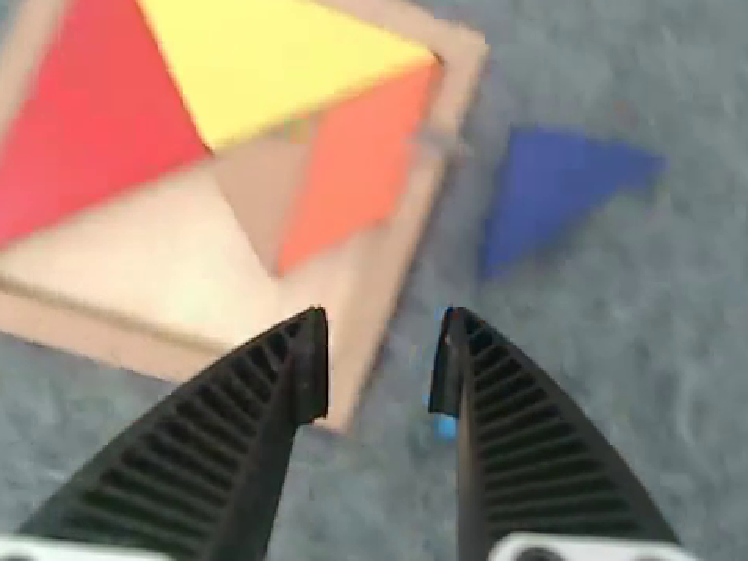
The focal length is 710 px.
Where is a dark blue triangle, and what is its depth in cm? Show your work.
Pixel: (554, 180)
Edges: (517, 126), (574, 222)
Apparent span = √((574 − 517)² + (222 − 126)²) = 112 px
Real span ≈ 3.5 cm
Distance from the camera = focal length × real span / apparent span = 710 × 3.5 / 112 = 22.2 cm
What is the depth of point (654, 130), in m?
0.233
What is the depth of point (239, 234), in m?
0.210
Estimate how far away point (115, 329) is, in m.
0.200
